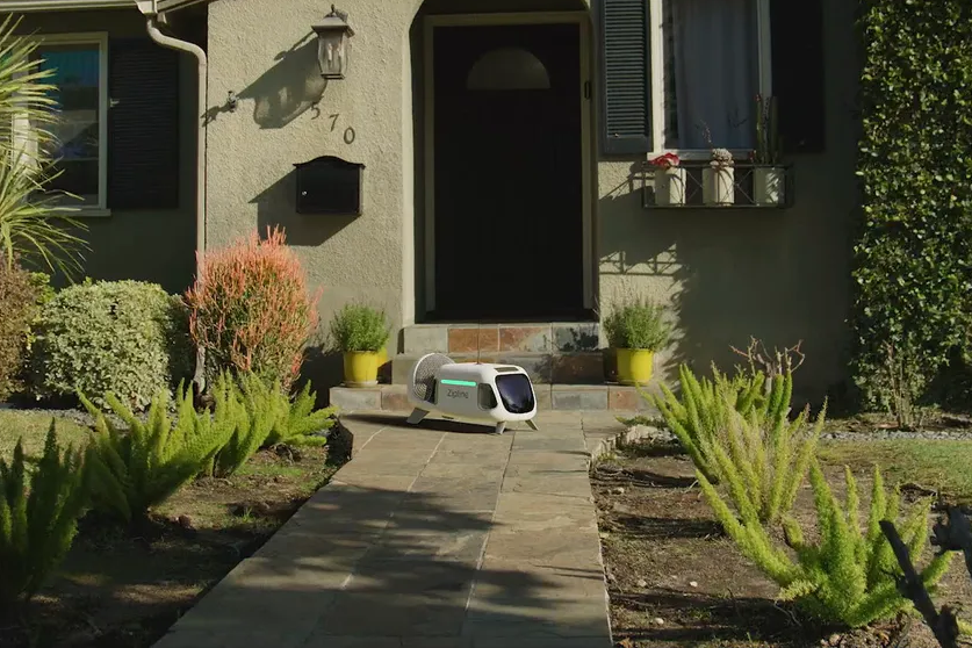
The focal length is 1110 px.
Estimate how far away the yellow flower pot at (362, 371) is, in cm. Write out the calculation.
Endpoints: (343, 359), (386, 359)
Physical size ≈ 31.1 cm
Size in the image = 386 - 343 = 43 px
Depth = focal length * physical size / size in the image = 1110 * 31.1 / 43 = 802.8 cm
